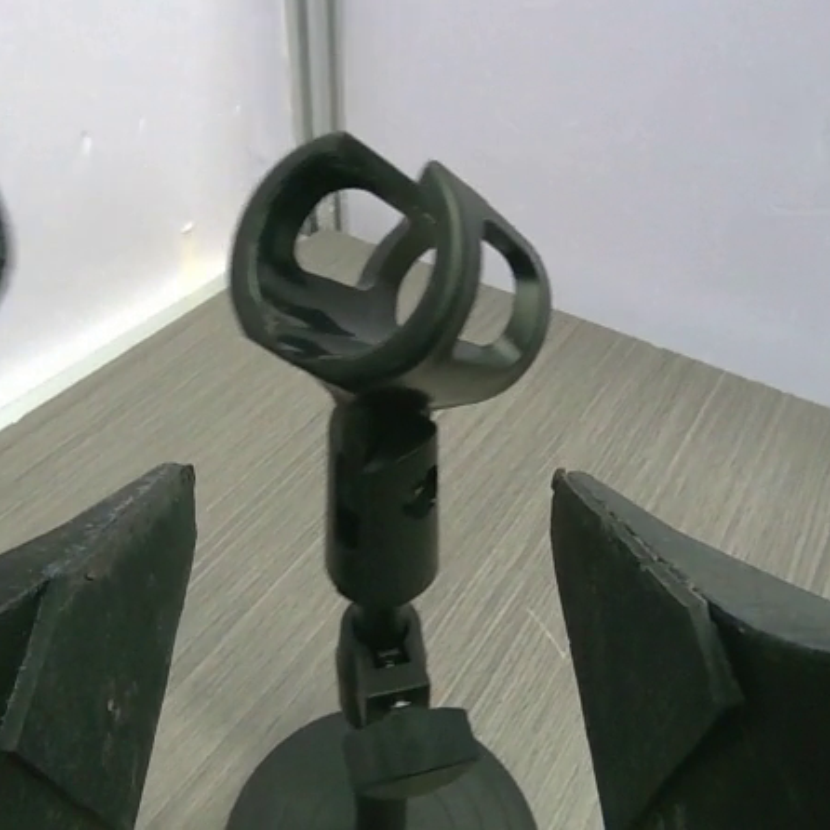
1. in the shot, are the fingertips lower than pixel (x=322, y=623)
no
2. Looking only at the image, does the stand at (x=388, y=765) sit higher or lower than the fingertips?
lower
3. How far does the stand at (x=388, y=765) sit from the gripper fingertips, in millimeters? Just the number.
61
